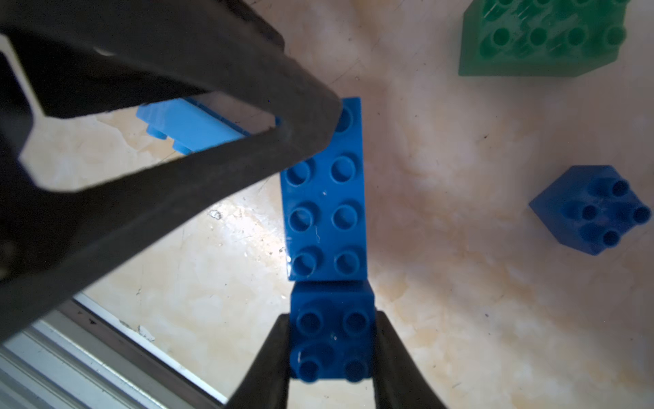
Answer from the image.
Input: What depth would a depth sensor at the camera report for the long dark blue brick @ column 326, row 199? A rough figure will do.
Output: Its depth is about 85 mm.
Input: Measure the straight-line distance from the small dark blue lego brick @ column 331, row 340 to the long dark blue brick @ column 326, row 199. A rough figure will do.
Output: Straight line: 48 mm.
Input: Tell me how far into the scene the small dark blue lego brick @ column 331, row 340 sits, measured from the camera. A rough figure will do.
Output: It's about 83 mm away.
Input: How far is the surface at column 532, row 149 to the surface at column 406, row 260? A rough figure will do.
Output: About 95 mm, straight-line.
